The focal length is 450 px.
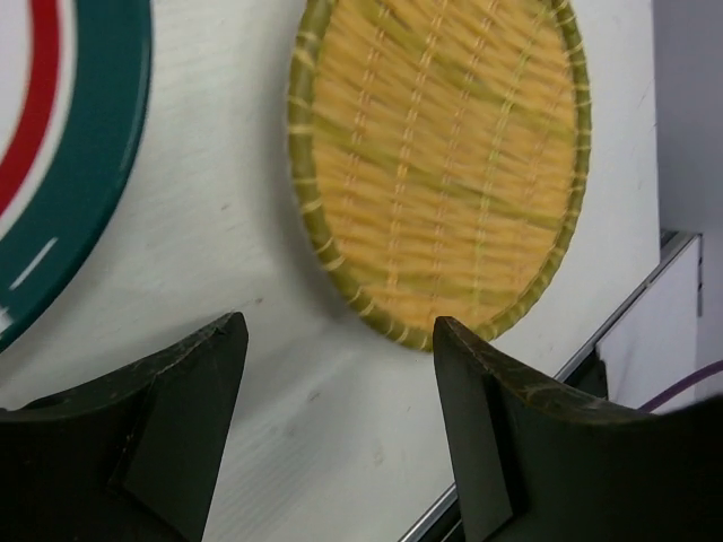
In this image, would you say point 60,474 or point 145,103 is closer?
point 60,474

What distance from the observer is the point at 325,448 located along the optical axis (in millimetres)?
188

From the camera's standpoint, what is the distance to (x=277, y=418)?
171 millimetres

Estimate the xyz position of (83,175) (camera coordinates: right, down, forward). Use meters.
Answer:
(-0.065, -0.024, 0.106)

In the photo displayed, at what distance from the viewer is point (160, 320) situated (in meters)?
0.139

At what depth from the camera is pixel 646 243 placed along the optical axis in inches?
13.97

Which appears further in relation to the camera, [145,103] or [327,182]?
[327,182]

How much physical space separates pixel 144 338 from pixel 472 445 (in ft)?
0.331

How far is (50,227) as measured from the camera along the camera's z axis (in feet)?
0.339

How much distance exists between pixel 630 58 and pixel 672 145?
128 mm

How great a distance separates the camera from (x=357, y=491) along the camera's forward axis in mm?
203

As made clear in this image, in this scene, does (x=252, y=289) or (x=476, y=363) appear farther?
(x=252, y=289)

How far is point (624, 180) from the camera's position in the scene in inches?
12.37

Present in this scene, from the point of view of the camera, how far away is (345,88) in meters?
0.152

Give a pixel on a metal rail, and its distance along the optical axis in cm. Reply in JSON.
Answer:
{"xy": [625, 300], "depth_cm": 35.2}

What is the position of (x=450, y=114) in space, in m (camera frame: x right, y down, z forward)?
(0.041, -0.068, 0.187)

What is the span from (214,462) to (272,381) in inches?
1.97

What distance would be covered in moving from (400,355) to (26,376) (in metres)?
0.141
